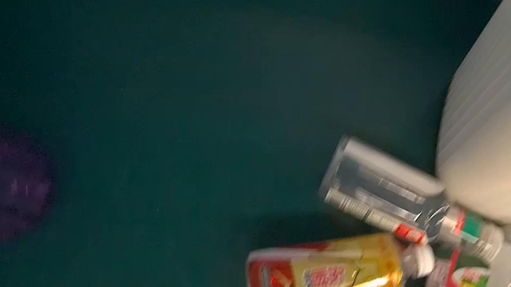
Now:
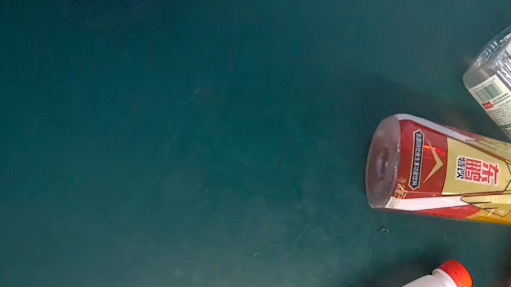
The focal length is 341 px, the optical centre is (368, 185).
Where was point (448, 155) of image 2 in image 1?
[294, 275]
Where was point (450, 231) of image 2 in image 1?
out of view
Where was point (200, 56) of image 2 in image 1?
[97, 253]
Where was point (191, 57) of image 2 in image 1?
[90, 257]
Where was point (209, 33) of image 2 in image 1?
[101, 233]
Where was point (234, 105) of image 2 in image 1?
[131, 281]
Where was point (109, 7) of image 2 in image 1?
[21, 244]
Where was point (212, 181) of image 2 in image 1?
out of view
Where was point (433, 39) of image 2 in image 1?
[290, 166]
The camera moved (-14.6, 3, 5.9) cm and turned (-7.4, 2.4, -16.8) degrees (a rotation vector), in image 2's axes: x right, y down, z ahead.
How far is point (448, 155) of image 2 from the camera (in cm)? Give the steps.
Same point in image 1: (294, 275)
Lens distortion: small, but non-square pixels can throw off triangulation
Estimated depth ≈ 24.2 cm
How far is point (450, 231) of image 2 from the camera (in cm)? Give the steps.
Same point in image 1: out of view, so can't triangulate
Estimated depth ≈ 31.6 cm
